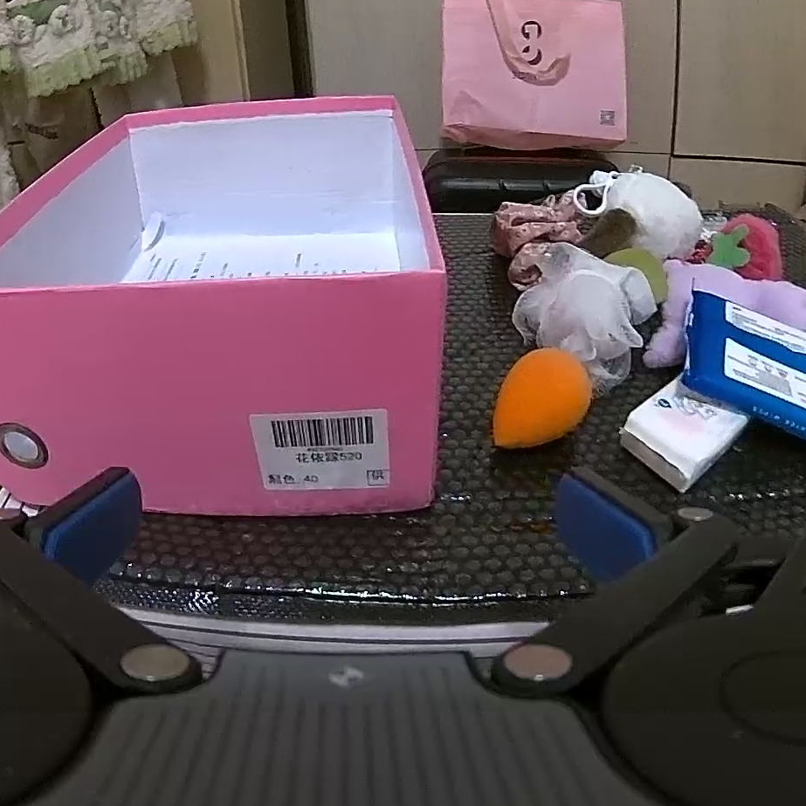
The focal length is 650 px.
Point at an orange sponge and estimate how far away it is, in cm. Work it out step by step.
Position in the image: (544, 395)
Opposite edges: (542, 348), (542, 444)
Span in the image = 444 - 348 = 96 px
Actual span ≈ 4.3 cm
Distance = focal length * actual span / span in the image = 650 * 4.3 / 96 = 29.1 cm
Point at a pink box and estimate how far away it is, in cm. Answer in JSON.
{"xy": [210, 305], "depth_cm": 20.7}
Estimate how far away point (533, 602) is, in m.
0.214
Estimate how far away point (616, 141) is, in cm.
98.5
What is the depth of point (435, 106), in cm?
115.9
